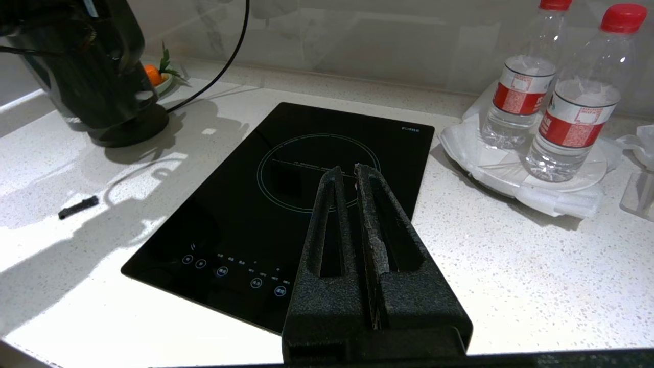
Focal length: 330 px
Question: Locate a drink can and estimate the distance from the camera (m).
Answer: I can't answer that: there isn't a drink can in the photo.

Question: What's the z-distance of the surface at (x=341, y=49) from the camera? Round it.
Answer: 0.64 meters

